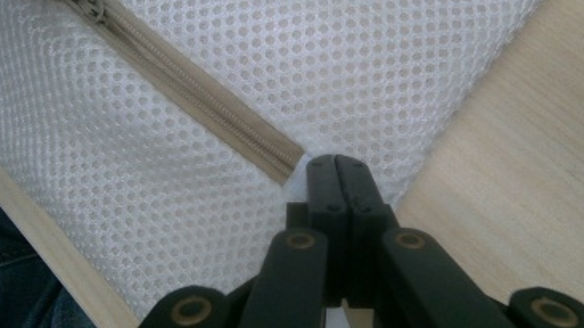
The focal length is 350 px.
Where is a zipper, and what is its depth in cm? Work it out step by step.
Position in the image: (196, 97)
Edge pixels: (152, 82), (177, 52)
Size in the image = √((177 - 152)² + (82 - 52)²) = 39 px
Actual size ≈ 1.4 cm
Distance from the camera = focal length · actual size / size in the image = 350 · 1.4 / 39 = 12.6 cm
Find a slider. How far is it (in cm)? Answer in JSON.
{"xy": [85, 2], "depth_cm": 12.2}
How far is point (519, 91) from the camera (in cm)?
11.0
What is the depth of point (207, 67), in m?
0.12
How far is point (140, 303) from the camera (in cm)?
11.2
